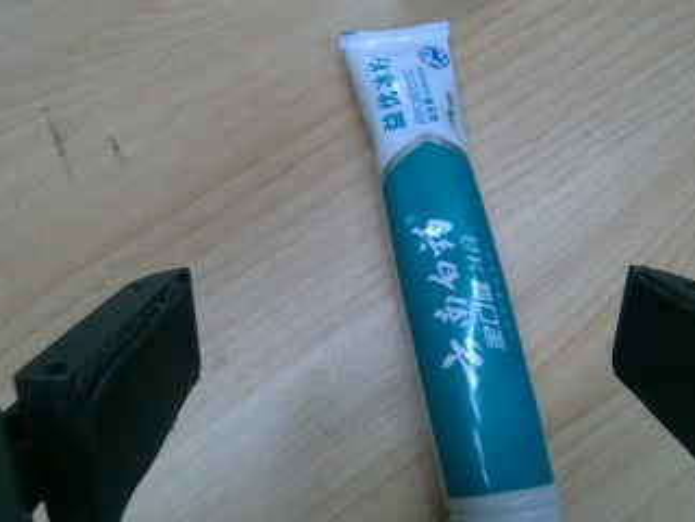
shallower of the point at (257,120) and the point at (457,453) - the point at (457,453)
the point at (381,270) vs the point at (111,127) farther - the point at (111,127)
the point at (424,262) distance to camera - 5.8 in
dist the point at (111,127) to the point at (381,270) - 5.1 in
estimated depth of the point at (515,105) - 7.4 in
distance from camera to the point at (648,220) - 6.6 in
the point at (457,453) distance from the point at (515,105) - 5.3 in
